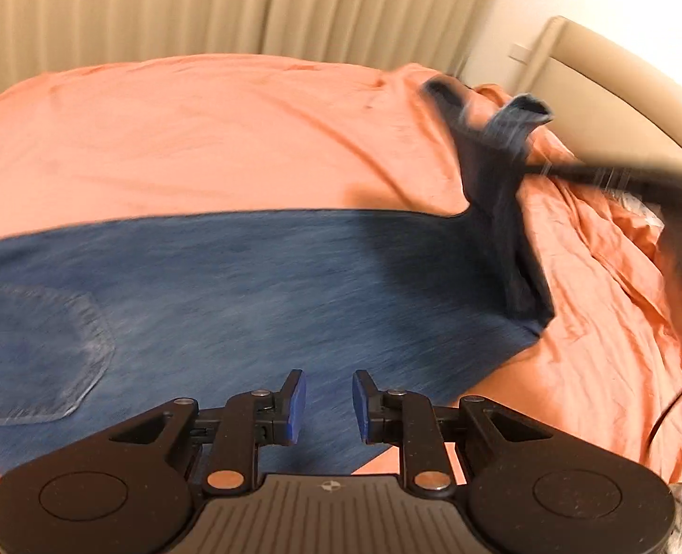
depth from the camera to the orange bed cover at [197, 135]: 0.436 meters
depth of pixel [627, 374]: 0.327 meters
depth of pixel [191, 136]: 0.430 meters
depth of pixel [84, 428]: 0.157 meters
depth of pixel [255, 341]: 0.241 meters
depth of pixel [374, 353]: 0.265 meters
